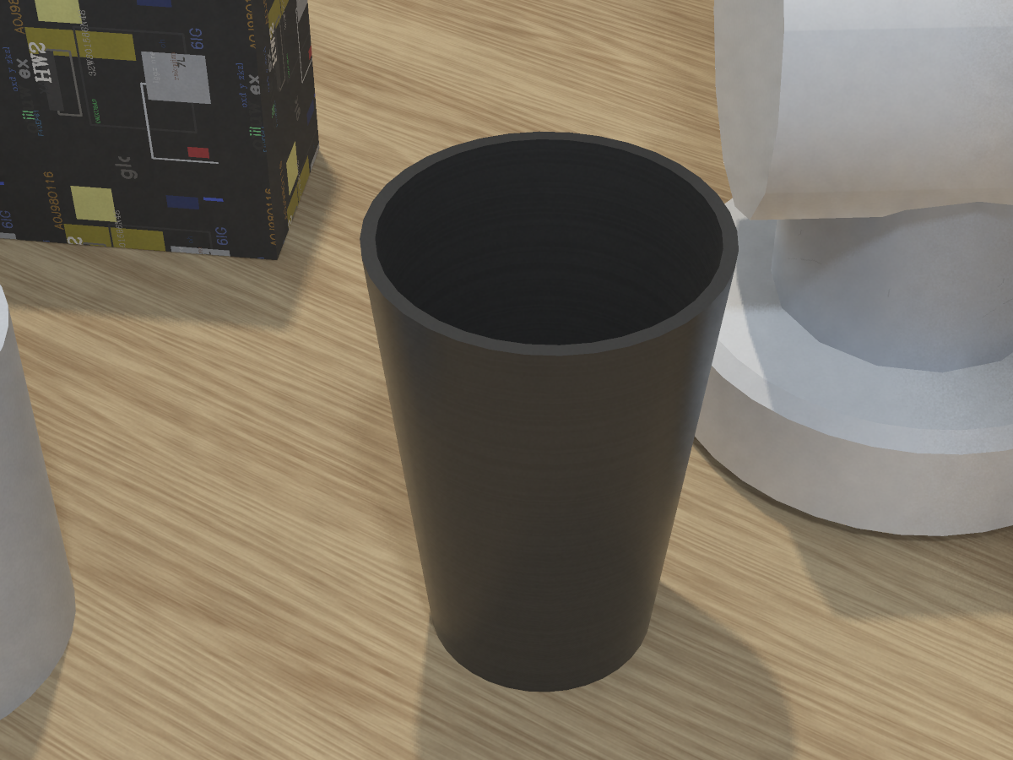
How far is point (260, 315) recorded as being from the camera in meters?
0.496

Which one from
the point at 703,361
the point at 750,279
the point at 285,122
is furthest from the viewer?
the point at 285,122

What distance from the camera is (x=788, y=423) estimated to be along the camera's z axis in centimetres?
41.8

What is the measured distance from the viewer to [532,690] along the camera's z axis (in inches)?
15.50

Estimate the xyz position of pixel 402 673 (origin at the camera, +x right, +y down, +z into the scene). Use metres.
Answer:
(-0.024, 0.066, 0.398)

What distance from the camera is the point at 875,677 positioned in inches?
15.64

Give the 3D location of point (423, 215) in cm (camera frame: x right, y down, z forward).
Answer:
(-1.7, -3.4, 36.5)

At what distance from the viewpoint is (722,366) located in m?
0.430

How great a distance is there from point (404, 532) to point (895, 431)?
0.395ft

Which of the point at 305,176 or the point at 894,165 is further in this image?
the point at 305,176

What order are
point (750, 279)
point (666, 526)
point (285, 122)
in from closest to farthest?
point (666, 526)
point (750, 279)
point (285, 122)

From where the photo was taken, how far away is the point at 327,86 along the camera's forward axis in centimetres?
58.9

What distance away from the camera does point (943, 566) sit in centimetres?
42.3

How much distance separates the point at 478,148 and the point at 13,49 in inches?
6.91

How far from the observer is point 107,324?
0.493 meters

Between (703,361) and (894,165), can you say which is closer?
(703,361)

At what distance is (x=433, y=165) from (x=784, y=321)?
0.387ft

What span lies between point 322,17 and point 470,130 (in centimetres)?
9.1

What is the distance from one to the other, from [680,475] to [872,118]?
8.4 centimetres

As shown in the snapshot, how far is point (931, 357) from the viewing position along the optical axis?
1.383ft

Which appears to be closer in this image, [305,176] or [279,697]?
[279,697]

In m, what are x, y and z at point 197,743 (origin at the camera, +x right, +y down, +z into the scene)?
(-0.067, 0.079, 0.383)

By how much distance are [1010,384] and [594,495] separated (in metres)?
0.129
